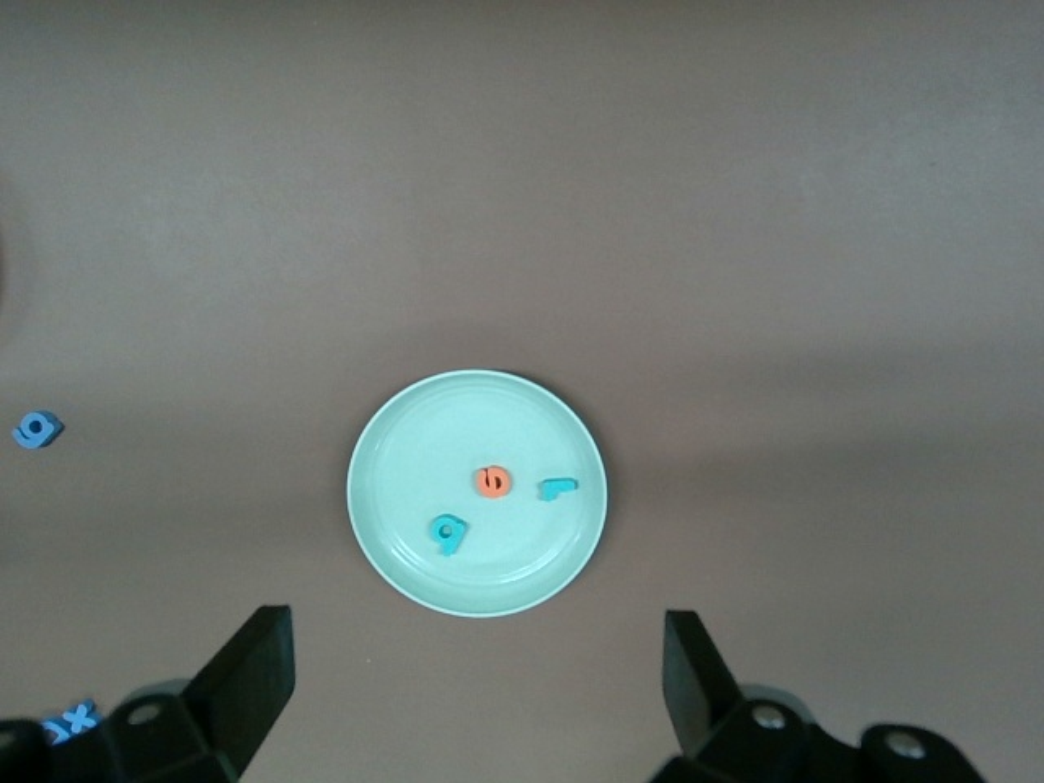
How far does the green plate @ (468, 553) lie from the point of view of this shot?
Estimated at 51.1 centimetres.

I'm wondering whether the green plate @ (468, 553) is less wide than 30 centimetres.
yes

